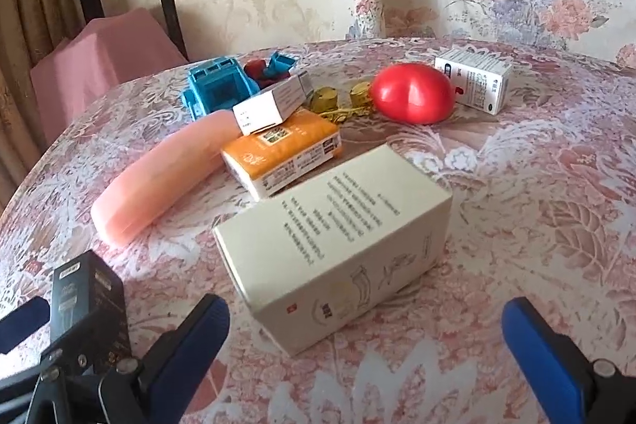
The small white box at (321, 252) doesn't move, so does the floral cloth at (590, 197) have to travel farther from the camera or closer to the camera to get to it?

closer

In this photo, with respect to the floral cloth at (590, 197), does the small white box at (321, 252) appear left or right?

left

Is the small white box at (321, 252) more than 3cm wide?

yes

